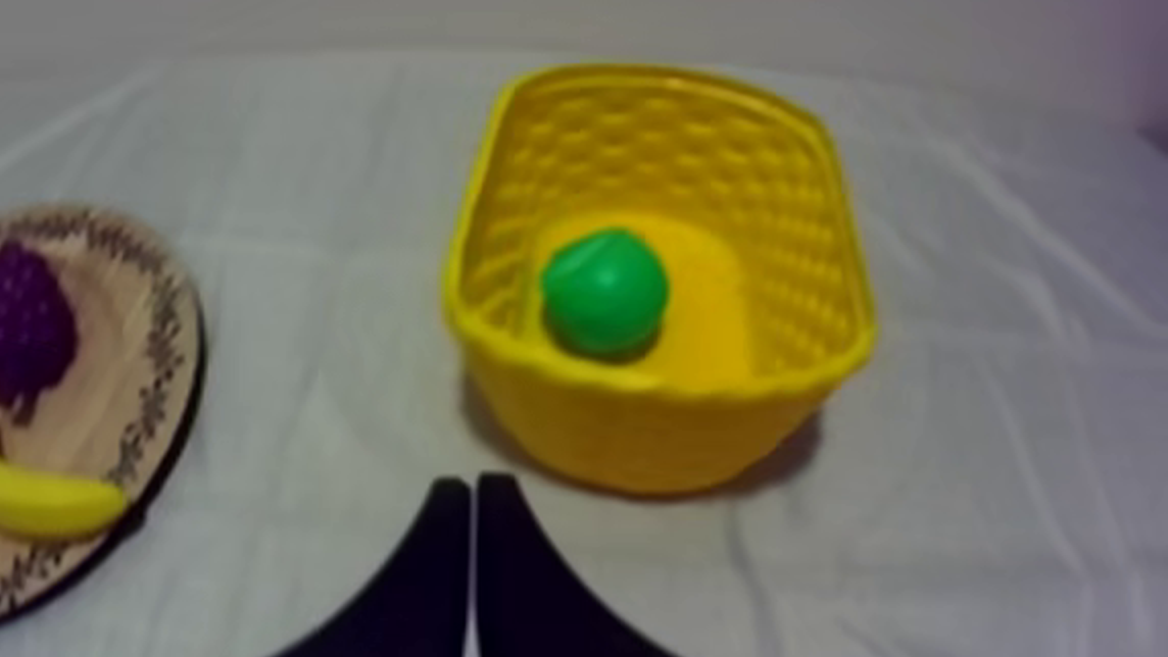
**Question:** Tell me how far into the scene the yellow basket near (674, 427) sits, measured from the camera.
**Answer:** around 29.9cm

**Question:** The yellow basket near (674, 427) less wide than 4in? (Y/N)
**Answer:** N

